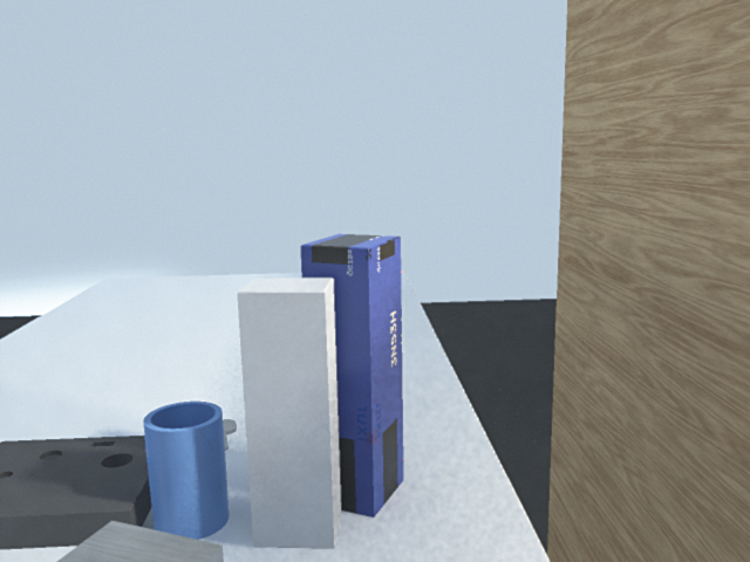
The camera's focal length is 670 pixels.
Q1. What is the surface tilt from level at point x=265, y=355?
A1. approx. 90 degrees

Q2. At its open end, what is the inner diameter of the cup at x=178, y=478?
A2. approx. 3.9 cm

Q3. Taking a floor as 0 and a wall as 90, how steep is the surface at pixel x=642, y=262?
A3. approx. 90 degrees

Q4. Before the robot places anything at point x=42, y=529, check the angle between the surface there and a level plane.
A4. approx. 90 degrees

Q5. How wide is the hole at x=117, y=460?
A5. approx. 2.1 cm

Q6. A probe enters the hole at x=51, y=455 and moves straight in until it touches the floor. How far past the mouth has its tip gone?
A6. approx. 0.4 cm

